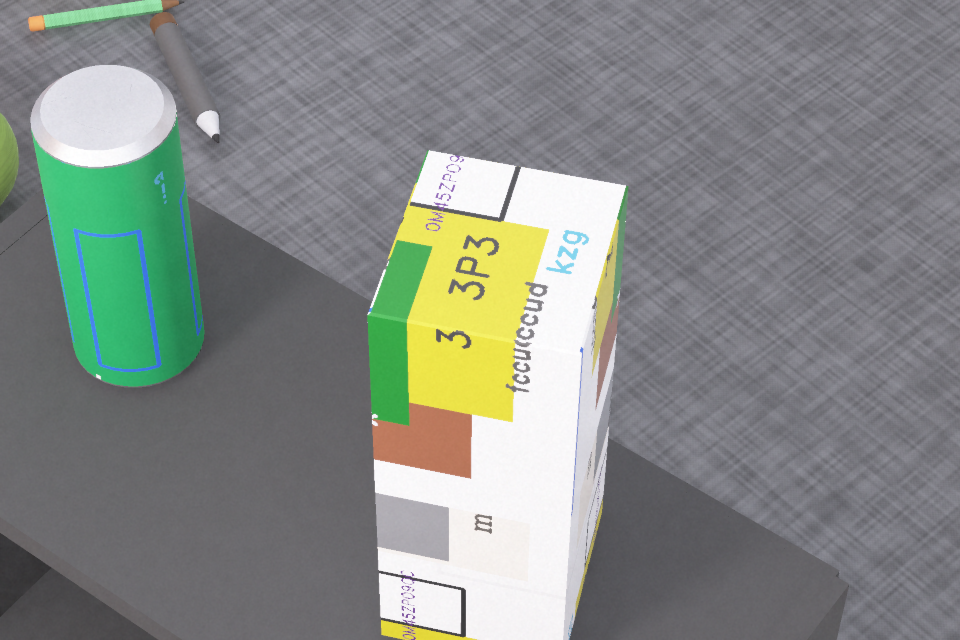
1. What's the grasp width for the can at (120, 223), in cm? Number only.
5.2
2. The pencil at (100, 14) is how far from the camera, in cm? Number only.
140.7
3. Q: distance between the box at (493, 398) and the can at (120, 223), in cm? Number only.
19.2
